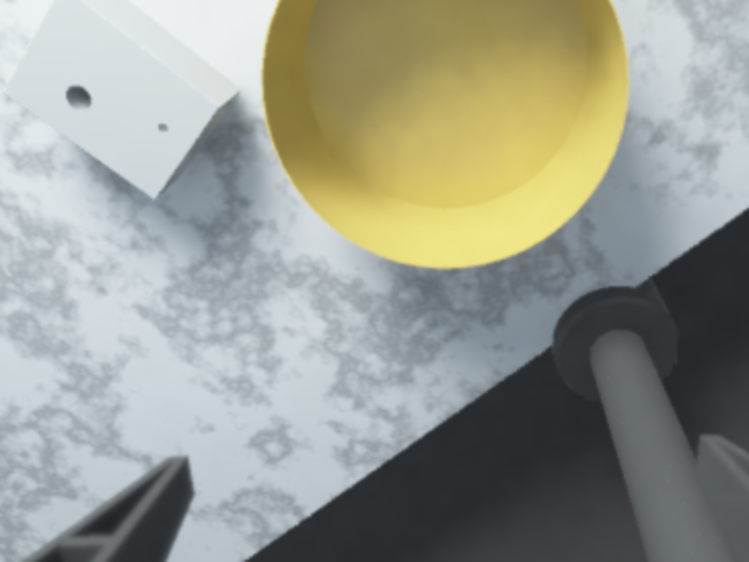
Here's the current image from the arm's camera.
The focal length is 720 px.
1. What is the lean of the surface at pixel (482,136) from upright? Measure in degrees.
90°
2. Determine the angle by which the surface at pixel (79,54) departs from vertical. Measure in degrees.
90°
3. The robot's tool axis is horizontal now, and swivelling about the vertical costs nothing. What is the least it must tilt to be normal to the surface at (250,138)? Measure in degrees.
90°
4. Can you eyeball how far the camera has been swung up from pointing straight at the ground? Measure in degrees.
27°
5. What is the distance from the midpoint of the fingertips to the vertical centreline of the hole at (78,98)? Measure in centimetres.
21 cm
